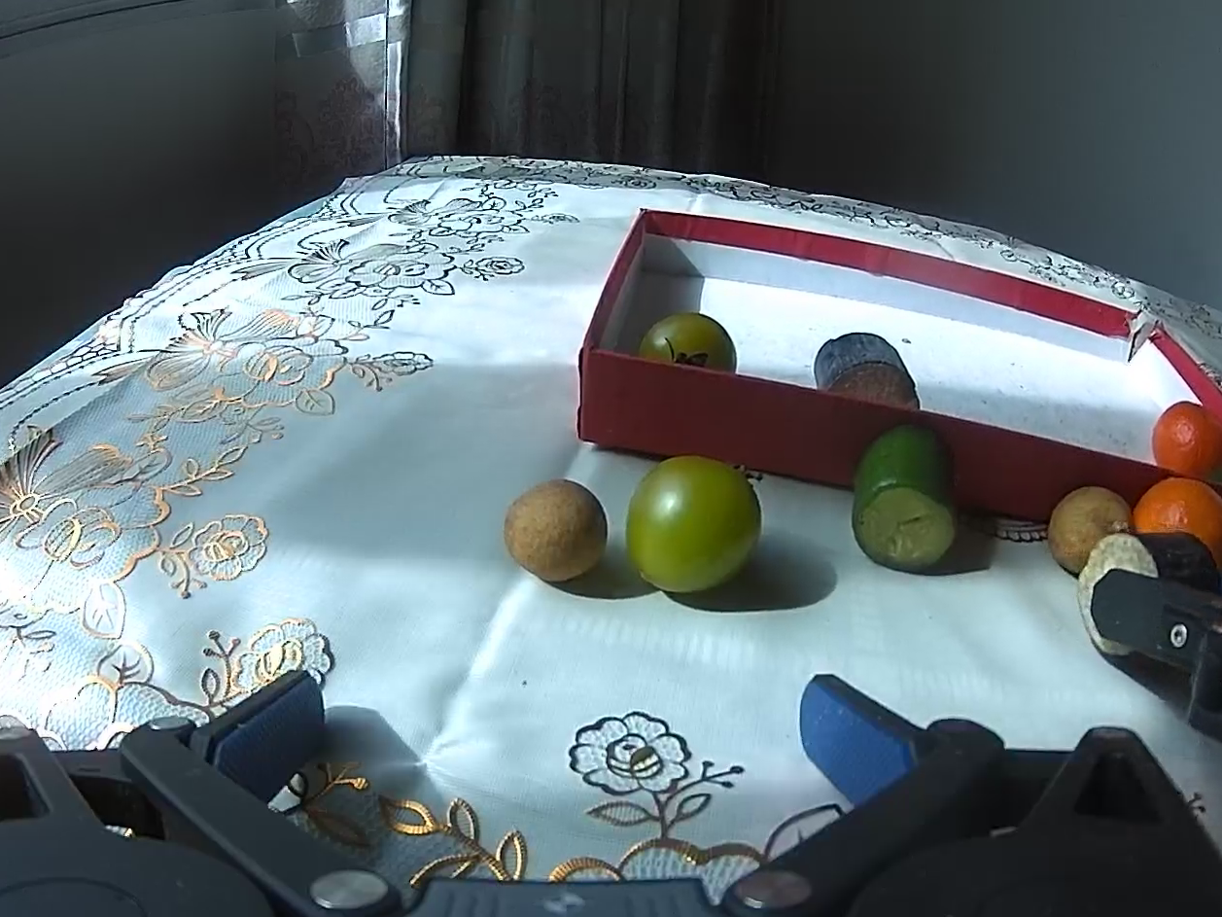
If every pixel's x is replaced by image width minus x, does the dark green fruit located at x=903, y=508 then sit to the right or left of the small round brown fruit located at x=558, y=529?
left
If the column index for the green tomato located at x=692, y=520 were accidentally copied from the dark green fruit located at x=903, y=508, would it be too small or too large, with columns numbered left to right?
too large
